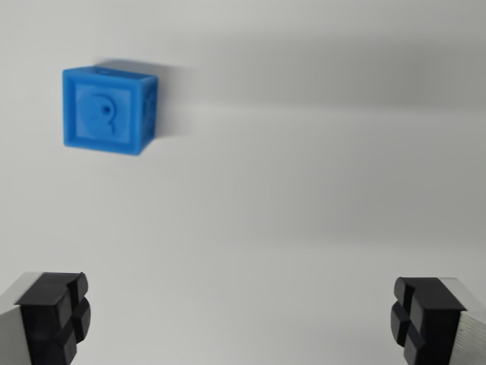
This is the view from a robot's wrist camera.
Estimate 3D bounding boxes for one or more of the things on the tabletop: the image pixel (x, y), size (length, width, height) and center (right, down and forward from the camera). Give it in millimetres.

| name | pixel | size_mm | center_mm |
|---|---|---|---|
| blue toy block | [110, 110] | [55, 55, 52] | [-96, -57, 297] |

